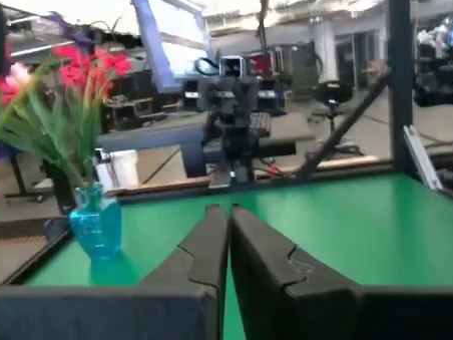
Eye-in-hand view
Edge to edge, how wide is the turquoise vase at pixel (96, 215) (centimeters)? 8.5 cm.
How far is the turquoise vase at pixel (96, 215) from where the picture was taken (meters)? 0.527 m.
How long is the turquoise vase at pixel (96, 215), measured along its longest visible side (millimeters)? 132 mm.
